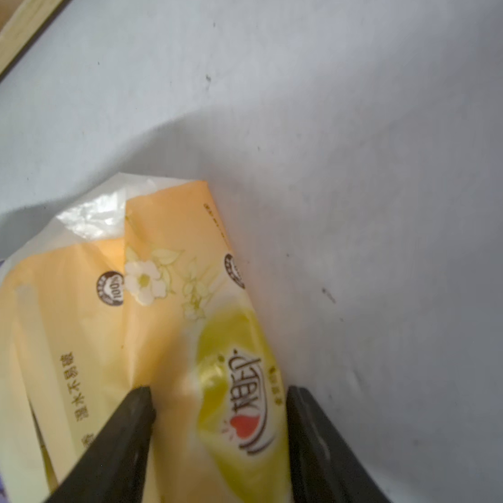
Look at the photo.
Q: Locate the peach-orange plastic-wrapped tissue pack with one point.
A: (162, 336)
Q: Point to a round dark seal, then give the depth in cm.
A: (111, 289), 9.2 cm
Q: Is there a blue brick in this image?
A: No
